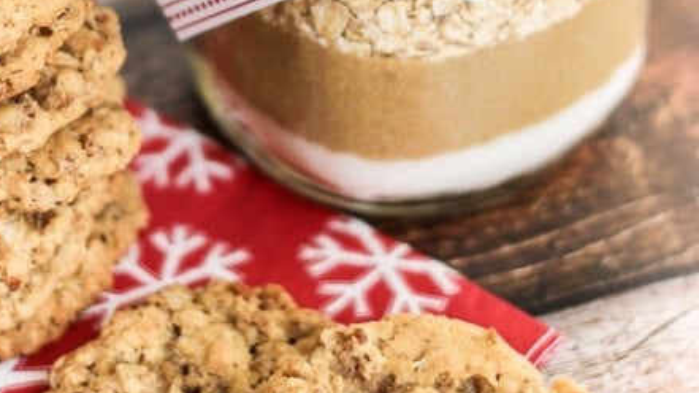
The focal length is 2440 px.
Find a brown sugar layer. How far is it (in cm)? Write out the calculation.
Position in the image: (420, 86)
Edges: (214, 95), (639, 48)
Apparent size = sqrt((639 - 214)**2 + (95 - 48)**2) = 428 px
Real size ~ 9.2 cm
Depth = focal length * real size / apparent size = 2440 * 9.2 / 428 = 52.4 cm
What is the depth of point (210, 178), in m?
0.548
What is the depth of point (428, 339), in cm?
47.7
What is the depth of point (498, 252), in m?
0.540
